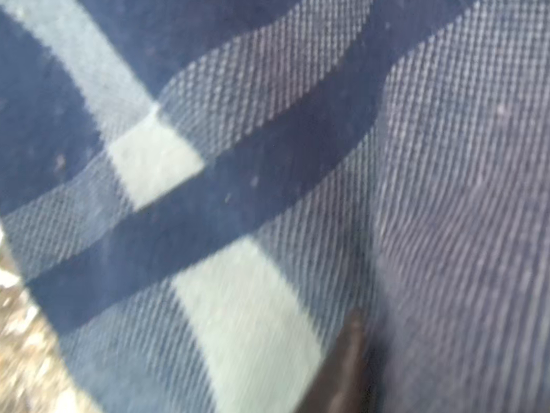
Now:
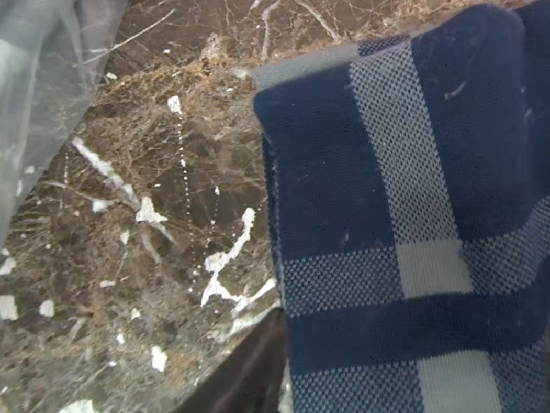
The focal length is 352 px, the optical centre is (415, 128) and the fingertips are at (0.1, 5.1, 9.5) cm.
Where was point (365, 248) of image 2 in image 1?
[84, 165]
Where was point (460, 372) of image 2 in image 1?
[226, 272]
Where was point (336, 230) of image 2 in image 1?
[46, 157]
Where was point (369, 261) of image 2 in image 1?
[92, 179]
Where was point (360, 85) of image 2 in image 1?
out of view
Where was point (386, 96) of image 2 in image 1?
out of view
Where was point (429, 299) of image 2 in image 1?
[167, 197]
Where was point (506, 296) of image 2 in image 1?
[229, 153]
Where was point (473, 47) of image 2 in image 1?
out of view
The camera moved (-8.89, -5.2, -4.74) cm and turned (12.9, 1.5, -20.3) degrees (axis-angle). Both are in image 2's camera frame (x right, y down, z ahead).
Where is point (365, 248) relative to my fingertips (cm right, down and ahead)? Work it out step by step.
Same point in image 1: (84, 165)
Lens distortion: small
Corrected for the turn = (84, 165) rotated by (-12.9, -1.5, 20.3) degrees = (56, 122)
Disparity in x = 56 − 365 = -309 px
Pixels from centre = 56 − 415 = -359 px
Depth = (focal length × move right − pixels from centre × move ahead) / disparity = (352 × (-8.89) − (-359) × (-4.74)) / (-309) = (-3129.28 − 1701.66) / (-309) = -4830.94 / (-309) = 15.6 cm
Right of the camera ≈ -2.2 cm
Down from the camera ≈ 5.0 cm
From the fingertips = (right, down, depth) − fingertips = (-2.2, 5.0, 15.6) − (0.1, 5.1, 9.5) = (-2.3, -0.1, 6.1) cm
Between the fingers? no
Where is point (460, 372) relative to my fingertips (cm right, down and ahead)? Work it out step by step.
Same point in image 1: (226, 272)
Lens distortion: small
Corrected for the turn = (226, 272) rotated by (-12.9, -1.5, 20.3) degrees = (135, 287)
Disparity in x = 135 − 460 = -325 px
Pixels from centre = 135 − 415 = -280 px
Depth = (focal length × move right − pixels from centre × move ahead) / disparity = (352 × (-8.89) − (-280) × (-4.74)) / (-325) = (-3129.28 − 1327.2) / (-325) = -4456.48 / (-325) = 13.7 cm
Right of the camera ≈ 1.7 cm
Down from the camera ≈ 8.9 cm
From the fingertips = (right, down, depth) − fingertips = (1.7, 8.9, 13.7) − (0.1, 5.1, 9.5) = (1.6, 3.8, 4.2) cm
Between the fingers? no
